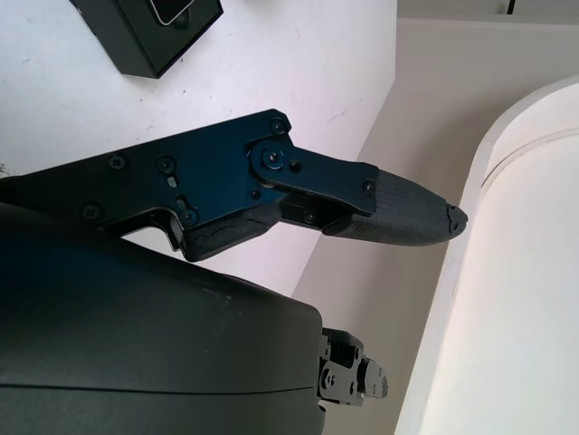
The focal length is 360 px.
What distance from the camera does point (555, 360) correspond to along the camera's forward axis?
2.413 feet

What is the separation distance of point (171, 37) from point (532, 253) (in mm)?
932

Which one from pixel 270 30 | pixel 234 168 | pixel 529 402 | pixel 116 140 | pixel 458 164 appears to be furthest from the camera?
pixel 458 164

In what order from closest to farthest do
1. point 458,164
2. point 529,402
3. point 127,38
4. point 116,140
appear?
point 127,38
point 116,140
point 529,402
point 458,164

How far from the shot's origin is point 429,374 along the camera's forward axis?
0.65m

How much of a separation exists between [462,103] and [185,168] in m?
1.22

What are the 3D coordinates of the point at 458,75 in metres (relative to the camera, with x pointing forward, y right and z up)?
(1.158, 0.528, 0.467)

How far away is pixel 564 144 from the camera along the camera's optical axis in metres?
0.97

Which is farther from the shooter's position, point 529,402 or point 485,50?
point 485,50

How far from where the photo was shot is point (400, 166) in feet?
3.55

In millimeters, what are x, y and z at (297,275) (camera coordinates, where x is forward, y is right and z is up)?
(706, 0, -112)

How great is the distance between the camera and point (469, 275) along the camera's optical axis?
869 millimetres

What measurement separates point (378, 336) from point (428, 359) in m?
0.19

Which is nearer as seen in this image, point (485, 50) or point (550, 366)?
point (550, 366)

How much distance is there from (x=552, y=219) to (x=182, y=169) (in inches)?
41.43

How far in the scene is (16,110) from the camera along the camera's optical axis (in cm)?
20.4

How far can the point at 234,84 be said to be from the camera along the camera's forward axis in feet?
1.21

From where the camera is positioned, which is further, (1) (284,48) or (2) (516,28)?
(2) (516,28)

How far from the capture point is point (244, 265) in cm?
50.6

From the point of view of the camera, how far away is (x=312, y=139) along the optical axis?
22.87 inches

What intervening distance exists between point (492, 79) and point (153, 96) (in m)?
1.16

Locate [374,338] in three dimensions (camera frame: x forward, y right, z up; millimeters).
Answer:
(840, 182, -284)

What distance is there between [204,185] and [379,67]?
0.81 m
